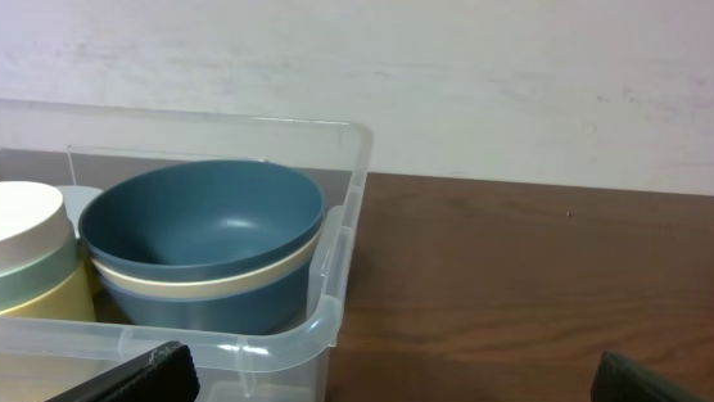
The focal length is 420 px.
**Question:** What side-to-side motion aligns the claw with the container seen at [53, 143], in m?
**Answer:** 0.292 m to the left

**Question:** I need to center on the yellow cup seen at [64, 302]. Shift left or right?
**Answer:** left

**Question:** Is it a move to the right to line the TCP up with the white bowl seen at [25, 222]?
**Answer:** no

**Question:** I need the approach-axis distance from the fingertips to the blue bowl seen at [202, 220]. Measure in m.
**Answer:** 0.274 m

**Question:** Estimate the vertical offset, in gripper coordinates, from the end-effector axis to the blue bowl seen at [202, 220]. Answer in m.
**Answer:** 0.078 m down

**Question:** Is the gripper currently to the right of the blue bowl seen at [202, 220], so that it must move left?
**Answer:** yes

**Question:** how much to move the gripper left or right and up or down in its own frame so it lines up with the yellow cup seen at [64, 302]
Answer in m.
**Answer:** 0.196 m to the left / 0.073 m down

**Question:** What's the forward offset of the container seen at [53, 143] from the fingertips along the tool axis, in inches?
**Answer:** 11.1 in

